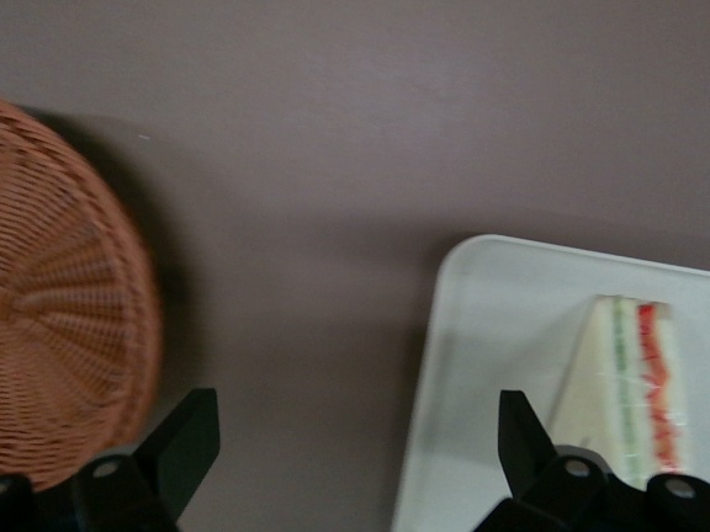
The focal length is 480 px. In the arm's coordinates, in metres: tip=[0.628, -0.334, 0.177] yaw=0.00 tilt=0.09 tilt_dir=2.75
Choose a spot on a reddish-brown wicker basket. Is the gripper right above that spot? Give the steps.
Reddish-brown wicker basket: at (62, 324)
Spot straight below the gripper: (399, 284)
Error right in the picture ≈ -0.243 m
Error up in the picture ≈ -0.027 m
Picture right, in the arm's axes = (cos(yaw), sin(yaw)) = (cos(0.00), sin(0.00)) = (1.000, 0.000)
Picture up, in the arm's axes = (-sin(yaw), cos(yaw)) = (0.000, 1.000)
Move = error right * picture right + error up * picture up = -0.243 * (1.000, 0.000) + (-0.027) * (0.000, 1.000) = (-0.243, -0.027) m
Target = tip + move = (0.628, -0.334) + (-0.243, -0.027) = (0.385, -0.361) m
Distance to move = sqrt((-0.243)^2 + (-0.027)^2) = 0.244 m
Lined up (within 0.02 m)? 0.244 >= 0.02, so no
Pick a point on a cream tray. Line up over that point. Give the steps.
Cream tray: at (518, 312)
Spot straight below the gripper: (399, 284)
Error right in the picture ≈ 0.083 m
Error up in the picture ≈ -0.020 m
Picture right, in the arm's axes = (cos(yaw), sin(yaw)) = (cos(0.00), sin(0.00)) = (1.000, 0.000)
Picture up, in the arm's axes = (-sin(yaw), cos(yaw)) = (0.000, 1.000)
Move = error right * picture right + error up * picture up = 0.083 * (1.000, 0.000) + (-0.020) * (0.000, 1.000) = (0.083, -0.020) m
Target = tip + move = (0.628, -0.334) + (0.083, -0.020) = (0.711, -0.354) m
Distance to move = sqrt(0.083^2 + (-0.020)^2) = 0.085 m
Lined up to begin with (within 0.02 m)? 0.085 >= 0.02, so no
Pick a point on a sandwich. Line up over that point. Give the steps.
Sandwich: at (623, 390)
Spot straight below the gripper: (399, 284)
Error right in the picture ≈ 0.141 m
Error up in the picture ≈ -0.059 m
Picture right, in the arm's axes = (cos(yaw), sin(yaw)) = (cos(0.00), sin(0.00)) = (1.000, 0.000)
Picture up, in the arm's axes = (-sin(yaw), cos(yaw)) = (0.000, 1.000)
Move = error right * picture right + error up * picture up = 0.141 * (1.000, 0.000) + (-0.059) * (0.000, 1.000) = (0.141, -0.059) m
Target = tip + move = (0.628, -0.334) + (0.141, -0.059) = (0.769, -0.393) m
Distance to move = sqrt(0.141^2 + (-0.059)^2) = 0.153 m
Lined up to begin with (within 0.02 m)? 0.153 >= 0.02, so no
